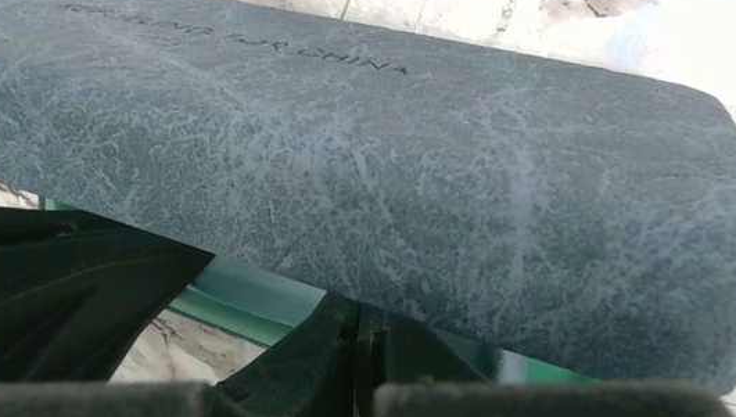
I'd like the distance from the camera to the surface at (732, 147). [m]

0.07 meters, roughly.

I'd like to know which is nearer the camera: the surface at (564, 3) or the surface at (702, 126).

The surface at (702, 126).

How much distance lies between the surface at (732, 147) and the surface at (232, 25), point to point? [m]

It comes to 0.08 meters.

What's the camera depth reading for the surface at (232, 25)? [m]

The depth is 0.11 meters.

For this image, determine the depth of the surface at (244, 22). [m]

Roughly 0.11 meters from the viewpoint.

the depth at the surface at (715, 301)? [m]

It's about 0.05 meters away.

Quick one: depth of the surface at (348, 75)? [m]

About 0.08 meters.

